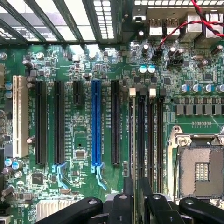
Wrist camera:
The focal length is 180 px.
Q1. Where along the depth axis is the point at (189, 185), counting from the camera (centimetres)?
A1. About 19.6 centimetres.

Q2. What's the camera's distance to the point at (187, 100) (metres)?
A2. About 0.199 metres.

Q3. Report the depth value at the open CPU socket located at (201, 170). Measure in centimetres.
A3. About 19.6 centimetres.

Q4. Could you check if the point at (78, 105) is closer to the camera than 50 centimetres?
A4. Yes.

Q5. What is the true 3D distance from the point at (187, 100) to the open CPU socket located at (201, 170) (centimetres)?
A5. About 7.8 centimetres.

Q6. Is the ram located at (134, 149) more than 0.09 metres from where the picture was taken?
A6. Yes.

